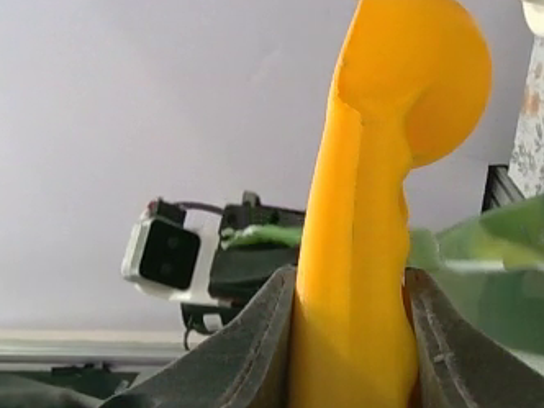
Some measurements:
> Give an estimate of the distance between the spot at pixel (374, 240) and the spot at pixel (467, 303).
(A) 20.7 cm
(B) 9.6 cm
(A) 20.7 cm
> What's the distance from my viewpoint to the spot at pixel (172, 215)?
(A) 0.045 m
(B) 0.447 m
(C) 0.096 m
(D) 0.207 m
(B) 0.447 m
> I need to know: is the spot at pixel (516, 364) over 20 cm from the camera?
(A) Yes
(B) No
(B) No
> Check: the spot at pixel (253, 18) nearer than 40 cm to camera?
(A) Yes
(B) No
(B) No
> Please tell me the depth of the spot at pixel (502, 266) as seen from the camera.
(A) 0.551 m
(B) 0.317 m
(B) 0.317 m
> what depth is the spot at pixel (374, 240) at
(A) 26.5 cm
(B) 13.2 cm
(B) 13.2 cm
